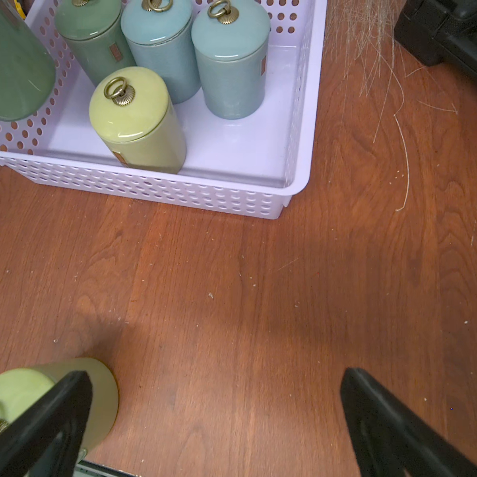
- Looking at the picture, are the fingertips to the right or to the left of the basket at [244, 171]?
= left
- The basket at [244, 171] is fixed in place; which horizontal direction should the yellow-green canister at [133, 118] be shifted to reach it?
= right
